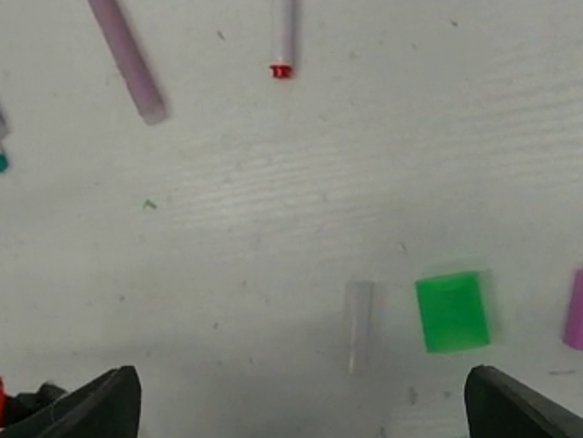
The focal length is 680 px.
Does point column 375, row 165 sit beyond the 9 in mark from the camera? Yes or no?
yes
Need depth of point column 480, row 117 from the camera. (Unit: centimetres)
27.4 cm
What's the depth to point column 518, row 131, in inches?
10.6 in
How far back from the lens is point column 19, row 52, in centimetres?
37.1 cm
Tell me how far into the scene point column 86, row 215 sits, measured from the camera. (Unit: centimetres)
35.8 cm
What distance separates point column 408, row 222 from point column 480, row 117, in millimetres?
52 mm
